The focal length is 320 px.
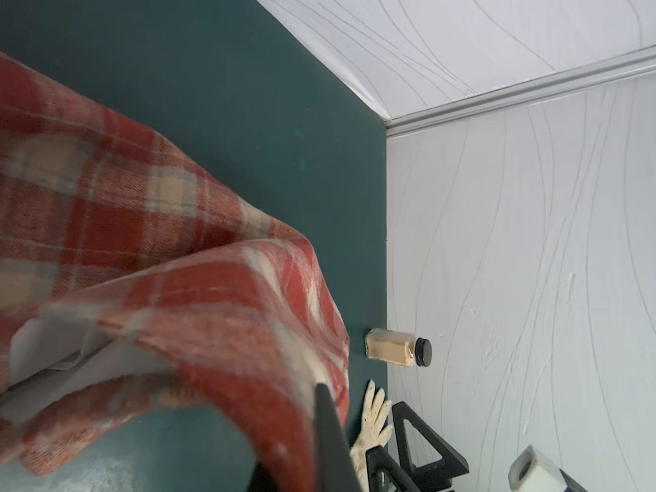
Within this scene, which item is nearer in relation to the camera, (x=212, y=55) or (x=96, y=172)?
(x=96, y=172)

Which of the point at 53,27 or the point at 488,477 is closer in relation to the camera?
the point at 53,27

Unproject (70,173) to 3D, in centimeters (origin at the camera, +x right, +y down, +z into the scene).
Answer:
(-18.0, -4.7, 20.4)

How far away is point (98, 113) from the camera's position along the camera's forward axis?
0.698 ft

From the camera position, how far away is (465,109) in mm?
655

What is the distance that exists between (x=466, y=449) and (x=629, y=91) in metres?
0.62

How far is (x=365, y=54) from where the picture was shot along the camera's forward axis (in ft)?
1.72

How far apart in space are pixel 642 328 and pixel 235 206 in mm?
597

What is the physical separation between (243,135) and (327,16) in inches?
8.63

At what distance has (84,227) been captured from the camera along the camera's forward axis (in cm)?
21.1

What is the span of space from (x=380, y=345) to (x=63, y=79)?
1.783 ft

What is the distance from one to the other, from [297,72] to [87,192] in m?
0.35

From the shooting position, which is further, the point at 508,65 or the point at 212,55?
the point at 508,65

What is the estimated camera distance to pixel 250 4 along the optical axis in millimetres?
385

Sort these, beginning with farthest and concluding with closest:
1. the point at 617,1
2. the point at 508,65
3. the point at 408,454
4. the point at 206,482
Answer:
the point at 508,65 → the point at 617,1 → the point at 408,454 → the point at 206,482

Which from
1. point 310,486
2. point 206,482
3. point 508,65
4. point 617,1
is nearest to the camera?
point 310,486

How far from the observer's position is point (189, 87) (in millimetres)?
312

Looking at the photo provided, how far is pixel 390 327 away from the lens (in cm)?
72.0

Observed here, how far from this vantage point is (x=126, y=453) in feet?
0.85

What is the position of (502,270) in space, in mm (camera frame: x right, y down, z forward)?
(314, 40, 617)

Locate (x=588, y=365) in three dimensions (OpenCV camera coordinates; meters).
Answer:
(0.397, 0.170, 0.541)

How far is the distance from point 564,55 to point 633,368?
0.45m

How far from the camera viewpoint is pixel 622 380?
1.703ft
